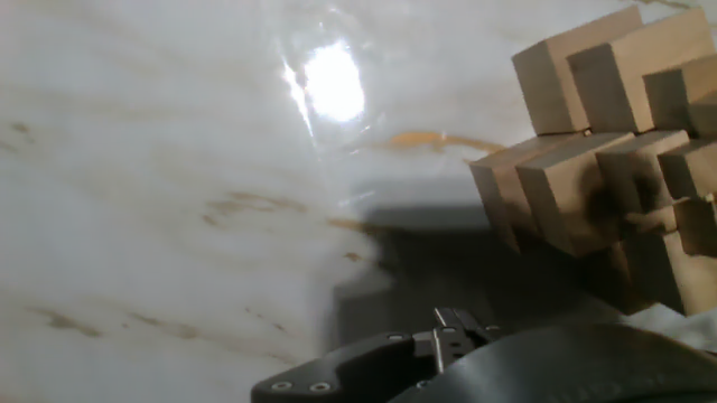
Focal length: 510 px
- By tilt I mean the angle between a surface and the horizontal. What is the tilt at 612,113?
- 89 deg
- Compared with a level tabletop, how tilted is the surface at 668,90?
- 88 deg
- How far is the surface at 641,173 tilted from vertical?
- 83 deg
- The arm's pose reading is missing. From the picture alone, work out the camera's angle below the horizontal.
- 83 deg
